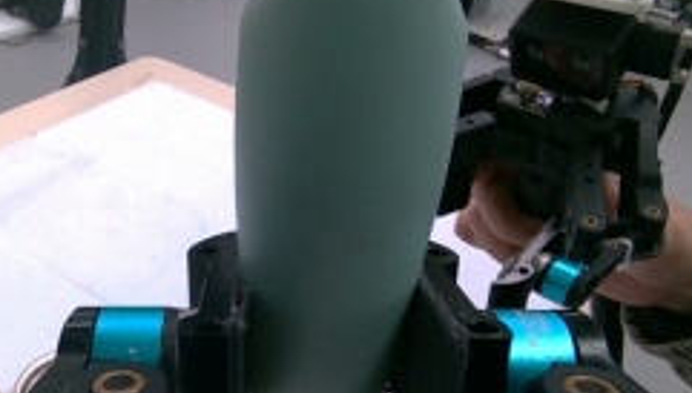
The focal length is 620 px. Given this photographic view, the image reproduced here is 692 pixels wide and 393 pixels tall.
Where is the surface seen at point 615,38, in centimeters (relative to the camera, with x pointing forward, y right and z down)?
(25.3, 9.8, -5.8)

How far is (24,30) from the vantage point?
2155 millimetres

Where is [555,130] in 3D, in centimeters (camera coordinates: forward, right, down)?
(27.9, 8.6, -2.7)

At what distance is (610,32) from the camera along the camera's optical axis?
25.4 centimetres

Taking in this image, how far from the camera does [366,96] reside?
7.2cm

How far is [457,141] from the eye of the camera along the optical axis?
0.946 feet

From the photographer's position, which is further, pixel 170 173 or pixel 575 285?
pixel 170 173

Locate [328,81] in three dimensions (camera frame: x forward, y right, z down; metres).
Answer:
(0.072, -0.002, -0.013)

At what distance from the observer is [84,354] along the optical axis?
76mm

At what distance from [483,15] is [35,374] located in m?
3.767

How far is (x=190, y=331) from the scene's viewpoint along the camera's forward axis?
0.244 ft

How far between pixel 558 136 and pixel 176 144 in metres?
0.414

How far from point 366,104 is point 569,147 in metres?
0.226

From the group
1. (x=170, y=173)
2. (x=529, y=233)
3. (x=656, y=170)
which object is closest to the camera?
(x=656, y=170)

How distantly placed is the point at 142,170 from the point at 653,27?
1.392ft

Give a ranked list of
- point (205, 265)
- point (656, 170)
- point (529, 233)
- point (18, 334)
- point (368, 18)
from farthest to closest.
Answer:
point (18, 334) > point (529, 233) > point (656, 170) > point (205, 265) > point (368, 18)

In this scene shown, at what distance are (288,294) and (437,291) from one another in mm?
21

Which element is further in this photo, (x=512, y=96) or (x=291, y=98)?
(x=512, y=96)

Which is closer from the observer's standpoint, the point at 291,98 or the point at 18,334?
the point at 291,98

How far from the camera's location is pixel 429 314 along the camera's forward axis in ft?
0.284

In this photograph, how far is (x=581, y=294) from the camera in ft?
0.827

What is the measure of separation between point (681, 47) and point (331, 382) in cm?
22.0

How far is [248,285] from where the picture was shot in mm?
89
